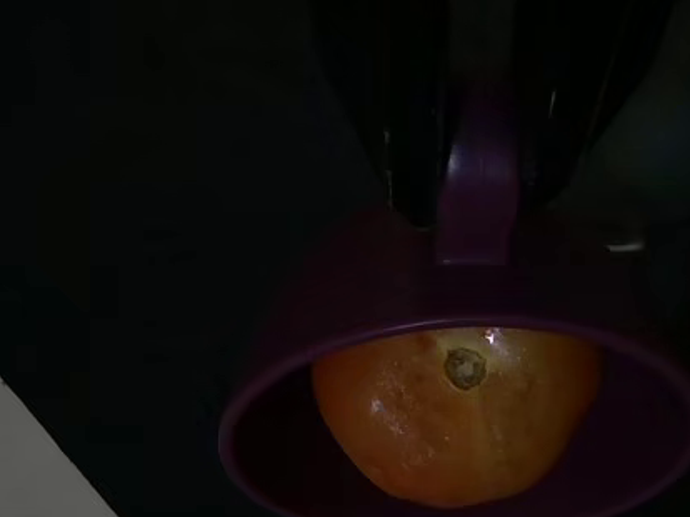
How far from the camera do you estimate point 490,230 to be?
0.087 meters

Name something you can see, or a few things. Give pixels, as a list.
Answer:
- purple cup (460,432)

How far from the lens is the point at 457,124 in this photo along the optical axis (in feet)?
0.258

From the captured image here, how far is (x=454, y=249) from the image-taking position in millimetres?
90

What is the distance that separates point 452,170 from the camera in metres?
0.080

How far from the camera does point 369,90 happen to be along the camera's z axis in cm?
7.6

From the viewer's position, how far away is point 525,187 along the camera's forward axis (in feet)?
0.275

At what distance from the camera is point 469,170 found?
8.0cm

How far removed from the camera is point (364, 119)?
0.079 metres
